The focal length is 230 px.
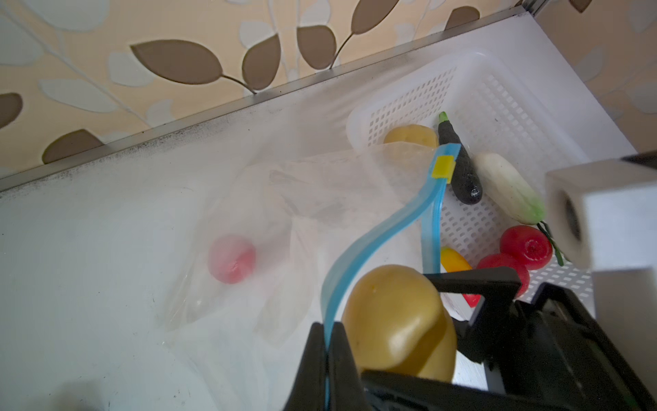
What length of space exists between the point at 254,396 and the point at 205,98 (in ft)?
1.48

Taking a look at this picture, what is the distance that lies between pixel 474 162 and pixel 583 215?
0.33 meters

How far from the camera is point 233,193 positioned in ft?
1.24

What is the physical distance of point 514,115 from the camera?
1.163 ft

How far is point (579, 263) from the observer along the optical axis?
0.10 metres

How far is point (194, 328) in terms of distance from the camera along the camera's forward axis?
1.071 ft

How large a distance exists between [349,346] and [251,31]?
415 millimetres

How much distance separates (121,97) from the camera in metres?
0.35

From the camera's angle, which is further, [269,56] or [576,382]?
[269,56]

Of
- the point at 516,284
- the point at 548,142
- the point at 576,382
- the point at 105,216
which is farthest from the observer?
the point at 105,216

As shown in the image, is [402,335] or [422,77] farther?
[422,77]

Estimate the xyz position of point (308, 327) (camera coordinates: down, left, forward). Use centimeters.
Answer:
(16.6, 2.9, 33.3)

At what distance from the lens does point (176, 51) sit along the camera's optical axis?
1.072 feet

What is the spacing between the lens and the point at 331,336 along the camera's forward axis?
83 mm

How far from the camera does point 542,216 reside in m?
0.34

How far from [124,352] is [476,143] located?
2.073 feet

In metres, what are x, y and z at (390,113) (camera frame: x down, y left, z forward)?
(-0.129, -0.095, 0.346)

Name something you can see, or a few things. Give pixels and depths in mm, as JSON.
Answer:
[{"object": "white basket", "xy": [412, 99], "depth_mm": 350}, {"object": "zip-top bag", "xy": [269, 198], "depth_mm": 379}, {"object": "desk", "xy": [88, 231], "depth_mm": 354}, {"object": "potato", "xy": [395, 317], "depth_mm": 109}]
